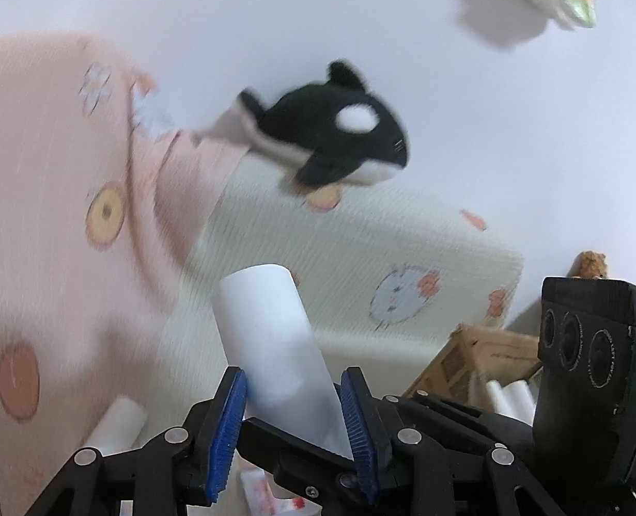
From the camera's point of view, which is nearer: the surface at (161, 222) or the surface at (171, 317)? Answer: The surface at (161, 222).
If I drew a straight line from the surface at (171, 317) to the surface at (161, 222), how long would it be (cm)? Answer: About 14.1 centimeters.
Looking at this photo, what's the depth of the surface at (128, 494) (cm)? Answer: About 5.5 centimeters.
